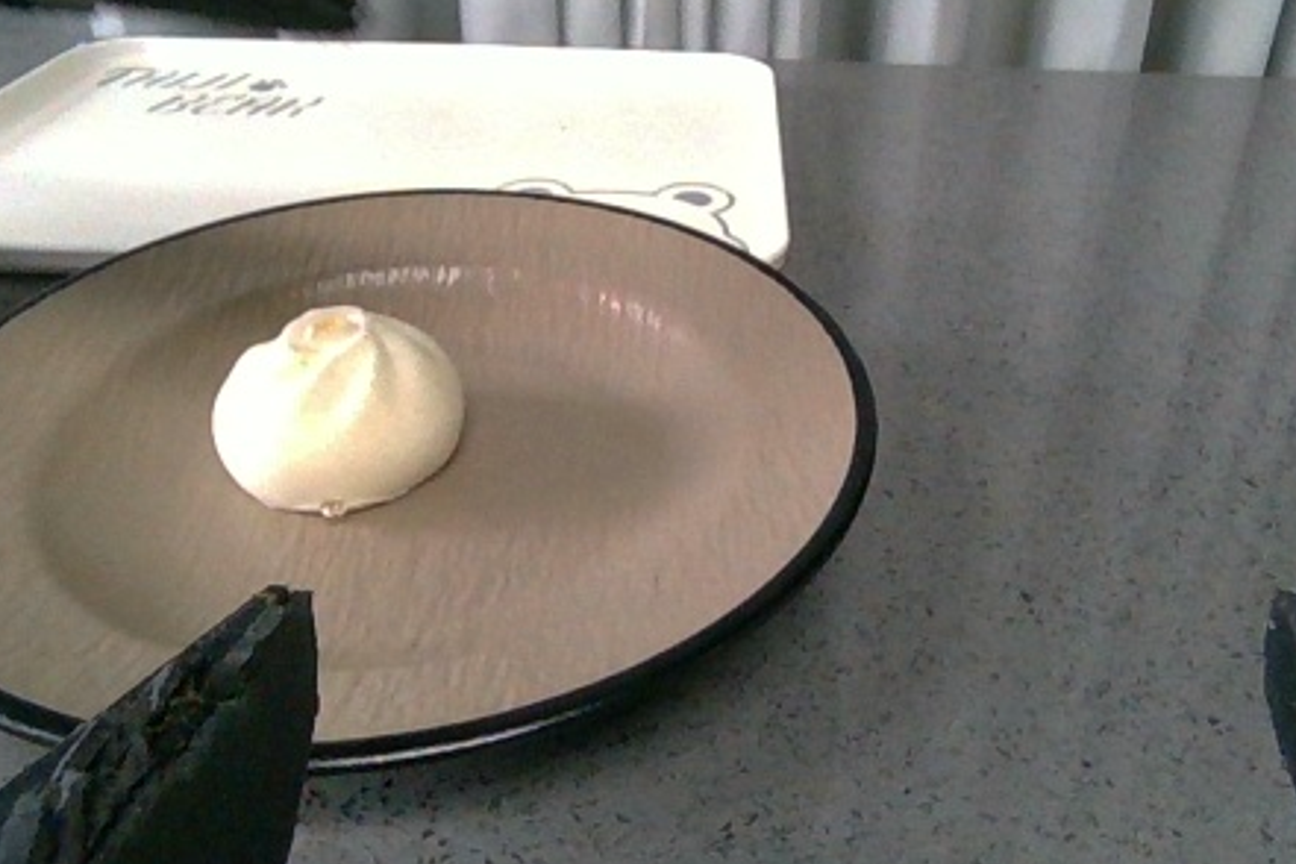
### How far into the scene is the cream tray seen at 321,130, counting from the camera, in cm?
57.3 centimetres

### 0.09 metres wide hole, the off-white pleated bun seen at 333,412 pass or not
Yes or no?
yes

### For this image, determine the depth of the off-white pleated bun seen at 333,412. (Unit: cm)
26.4 centimetres

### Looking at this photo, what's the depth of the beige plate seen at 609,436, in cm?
30.5 centimetres

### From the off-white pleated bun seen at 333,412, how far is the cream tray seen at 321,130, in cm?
34.7 centimetres

